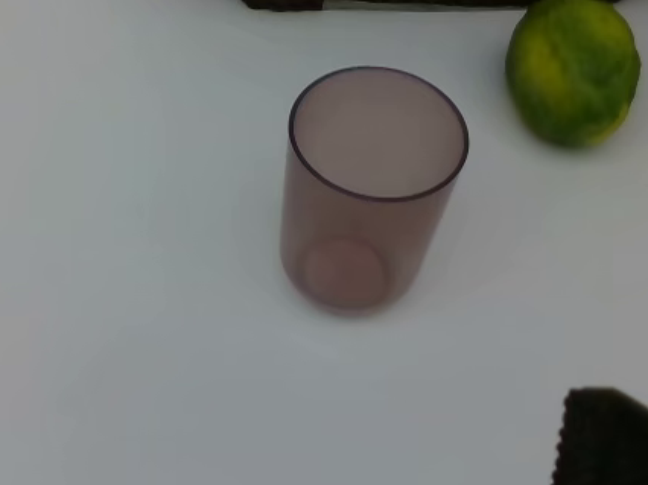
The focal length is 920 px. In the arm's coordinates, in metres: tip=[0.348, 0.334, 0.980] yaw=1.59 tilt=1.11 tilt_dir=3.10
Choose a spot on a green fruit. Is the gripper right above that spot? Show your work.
Green fruit: at (572, 72)
Going straight down, the gripper lands: below the image
Gap right in the image ~ 0.176 m
Gap up in the image ~ 0.264 m
Image right, in the arm's axes = (cos(yaw), sin(yaw)) = (cos(1.59), sin(1.59)) = (-0.019, 1.000)
Image up, in the arm's axes = (-sin(yaw), cos(yaw)) = (-1.000, -0.019)
Move = gap right * image right + gap up * image up = 0.176 * (-0.019, 1.000) + 0.264 * (-1.000, -0.019) = (-0.267, 0.171) m
Goal = tip + move = (0.348, 0.334) + (-0.267, 0.171) = (0.081, 0.505) m
Distance to move = sqrt((-0.267)**2 + 0.171**2) = 0.317 m
Lined up (within 0.02 m)? 0.317 >= 0.02, so no
